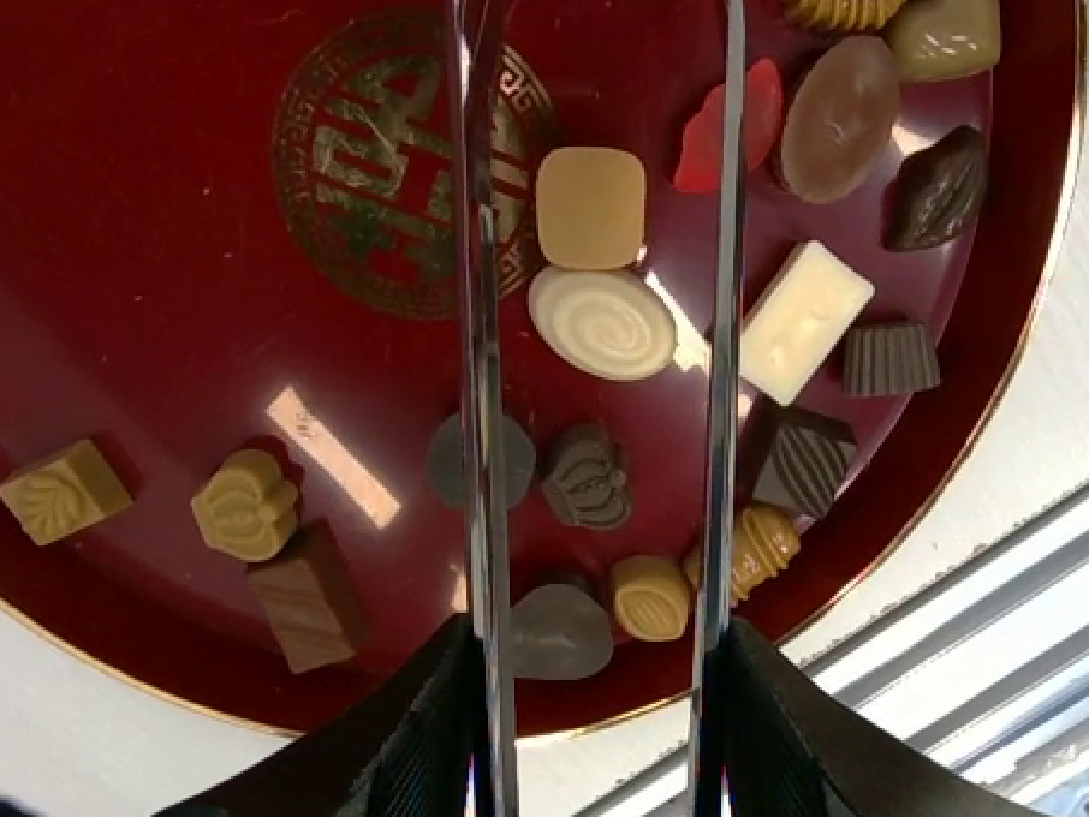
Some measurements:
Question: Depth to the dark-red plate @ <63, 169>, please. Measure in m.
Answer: 0.220

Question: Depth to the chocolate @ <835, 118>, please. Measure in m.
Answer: 0.212

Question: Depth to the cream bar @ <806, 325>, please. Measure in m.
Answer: 0.231

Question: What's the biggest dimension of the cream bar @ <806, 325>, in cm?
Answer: 3.6

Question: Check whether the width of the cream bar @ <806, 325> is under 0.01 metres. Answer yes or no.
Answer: no

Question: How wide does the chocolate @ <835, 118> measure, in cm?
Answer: 2.4

